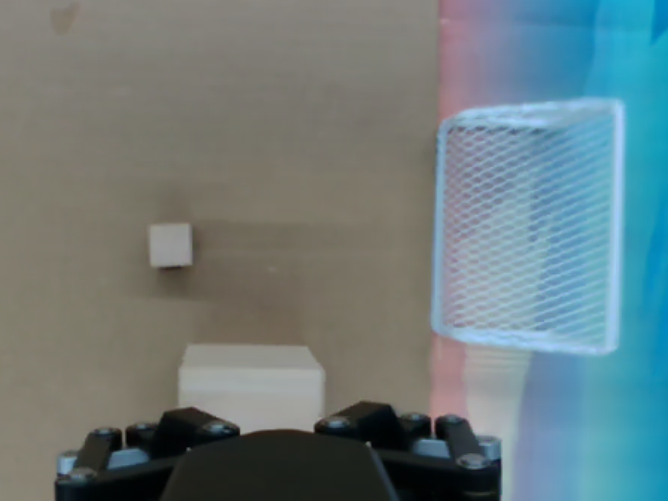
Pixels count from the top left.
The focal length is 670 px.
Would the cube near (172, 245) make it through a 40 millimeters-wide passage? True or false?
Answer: True
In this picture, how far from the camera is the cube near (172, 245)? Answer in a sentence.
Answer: The distance between the lens and the cube near (172, 245) is 12.6 inches.
